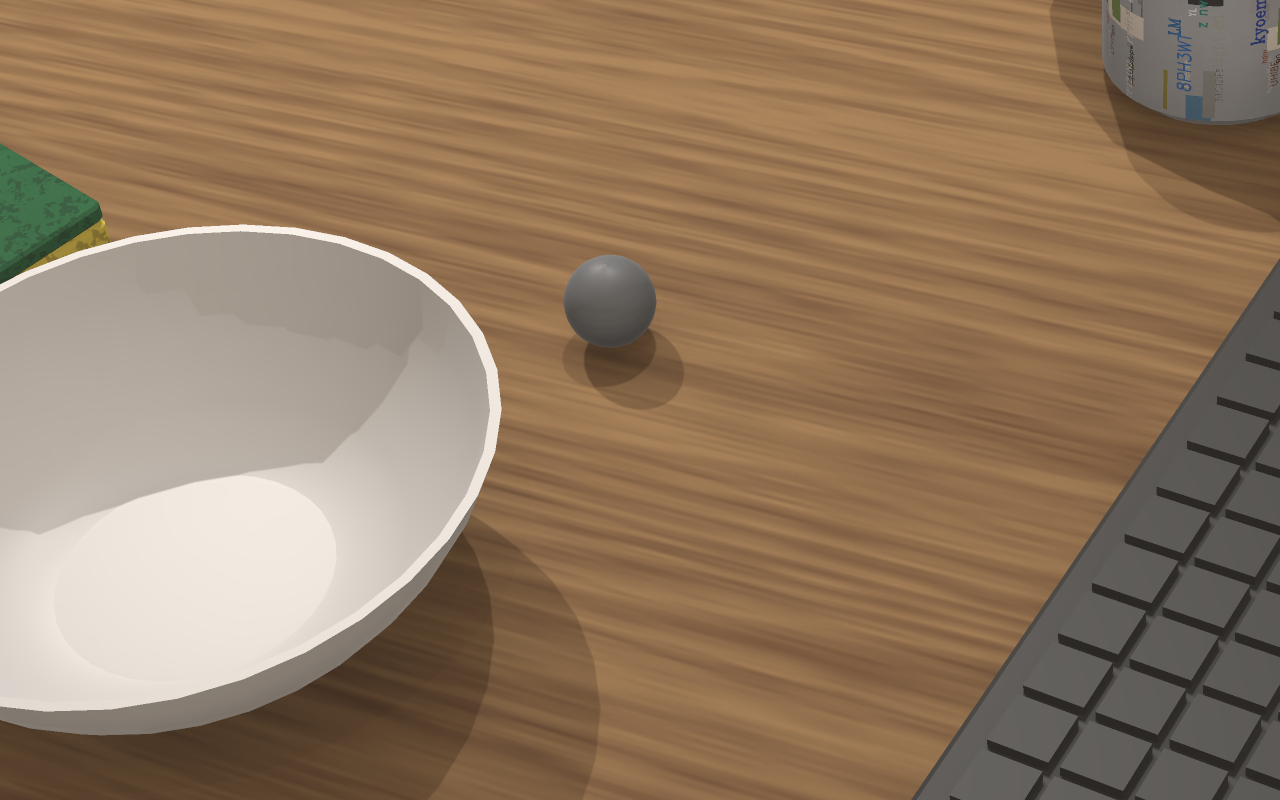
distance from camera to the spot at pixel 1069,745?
652 mm
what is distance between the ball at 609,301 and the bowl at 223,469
119 mm
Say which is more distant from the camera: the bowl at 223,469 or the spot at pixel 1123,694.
The bowl at 223,469
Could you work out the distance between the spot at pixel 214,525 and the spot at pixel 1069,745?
248 mm
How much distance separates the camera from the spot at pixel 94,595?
744 mm
